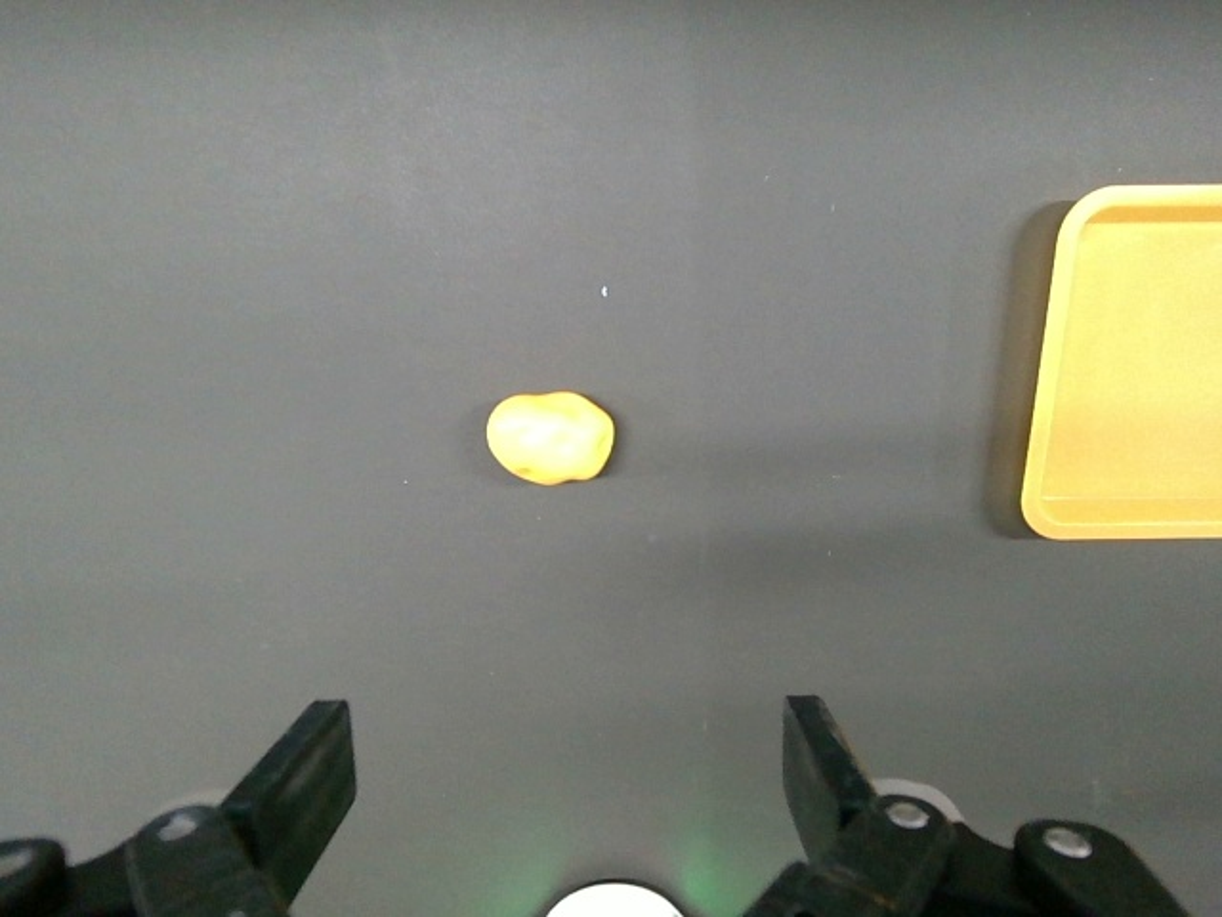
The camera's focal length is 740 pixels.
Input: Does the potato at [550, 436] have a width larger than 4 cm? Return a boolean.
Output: true
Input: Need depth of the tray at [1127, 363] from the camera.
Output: about 57.0 cm
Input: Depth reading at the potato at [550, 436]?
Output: about 52.9 cm
